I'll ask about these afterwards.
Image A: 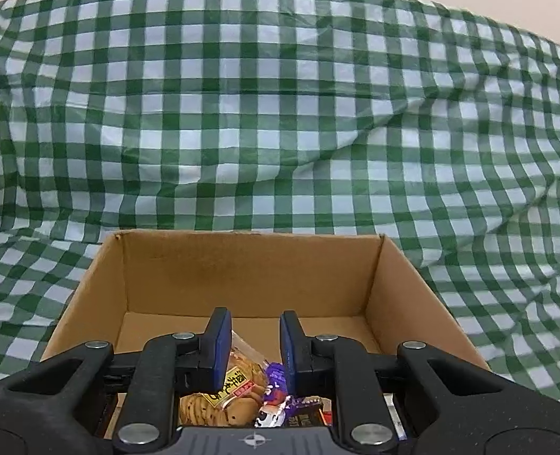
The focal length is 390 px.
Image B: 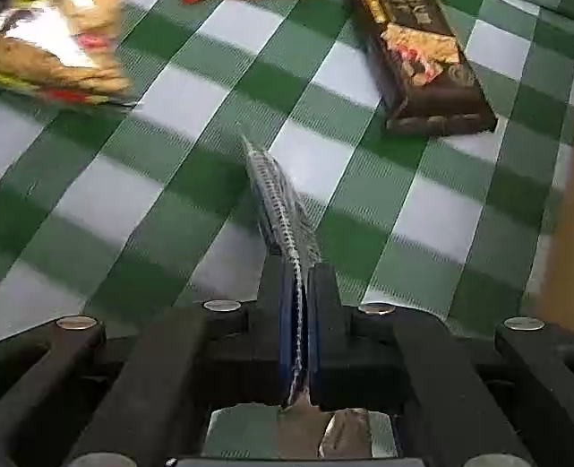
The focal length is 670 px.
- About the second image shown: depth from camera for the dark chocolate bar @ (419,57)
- approx. 304 millimeters
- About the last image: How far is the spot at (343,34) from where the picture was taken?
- approx. 328 millimeters
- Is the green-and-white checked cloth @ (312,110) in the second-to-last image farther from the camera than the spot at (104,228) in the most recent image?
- yes
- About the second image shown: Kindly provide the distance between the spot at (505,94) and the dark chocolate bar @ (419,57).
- approx. 54 millimeters
